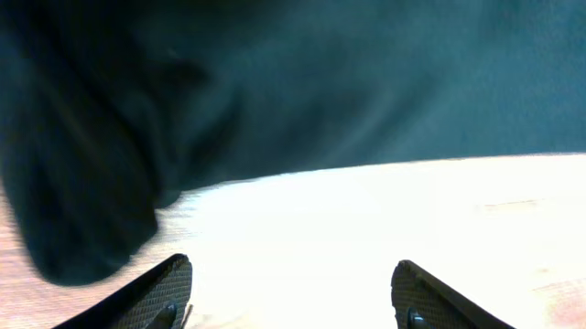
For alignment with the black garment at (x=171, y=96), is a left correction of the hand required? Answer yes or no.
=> yes
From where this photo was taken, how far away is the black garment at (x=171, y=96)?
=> 0.127 m
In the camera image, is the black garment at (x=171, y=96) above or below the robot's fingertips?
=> above
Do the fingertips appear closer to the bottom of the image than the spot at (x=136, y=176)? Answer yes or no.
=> yes
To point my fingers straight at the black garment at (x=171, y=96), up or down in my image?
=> up
